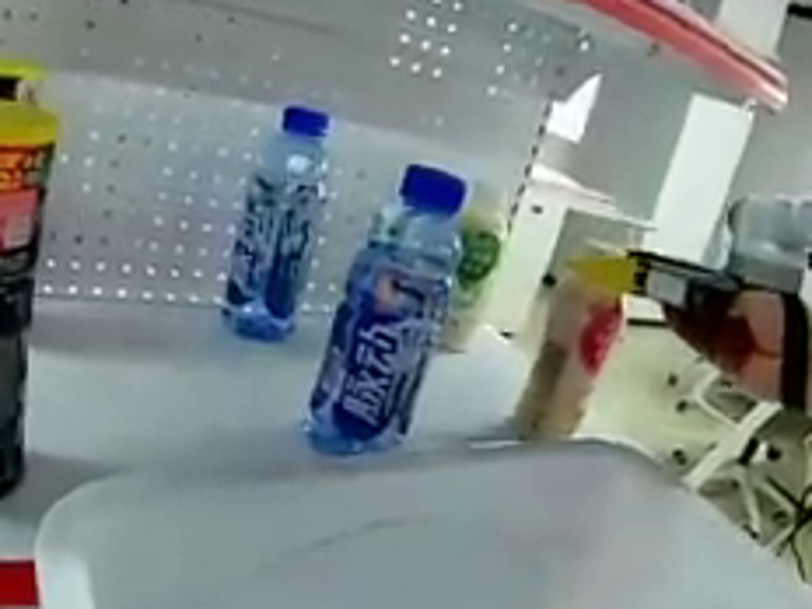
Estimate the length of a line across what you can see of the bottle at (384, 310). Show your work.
True size ≈ 6.2 cm
Edge pixels: (345, 297), (438, 328)
Size in pixels = sqrt((438 - 345)^2 + (328 - 297)^2) = 98 px
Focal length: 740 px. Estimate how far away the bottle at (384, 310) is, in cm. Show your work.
Distance from the camera = focal length * true size / size in pixels = 740 * 6.2 / 98 = 46.8 cm
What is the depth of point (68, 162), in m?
0.605
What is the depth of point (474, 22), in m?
0.709
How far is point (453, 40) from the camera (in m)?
0.711
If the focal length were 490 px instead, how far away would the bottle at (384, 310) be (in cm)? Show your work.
Distance from the camera = focal length * true size / size in pixels = 490 * 6.2 / 98 = 31.0 cm
